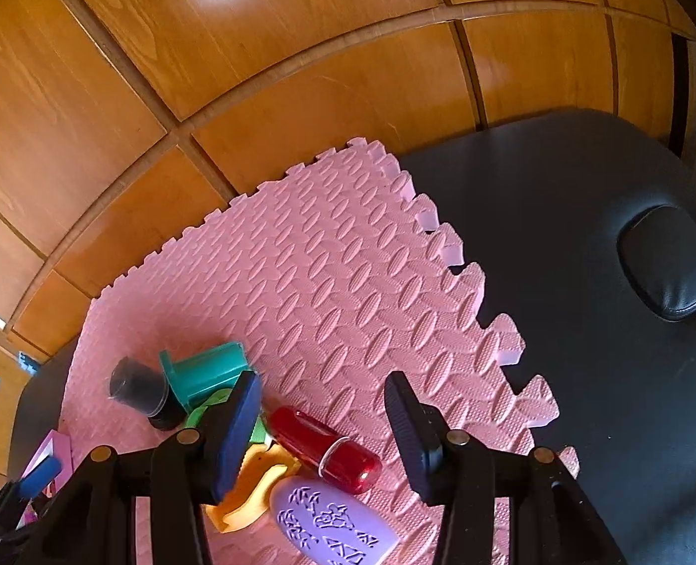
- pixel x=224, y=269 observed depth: 12.1 inches.
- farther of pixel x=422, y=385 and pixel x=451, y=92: Pixel x=451, y=92.
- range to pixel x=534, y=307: 6.7 inches.
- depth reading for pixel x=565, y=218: 8.0 inches.
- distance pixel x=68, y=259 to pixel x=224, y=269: 14.6 inches.
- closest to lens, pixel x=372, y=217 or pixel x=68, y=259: Pixel x=372, y=217.
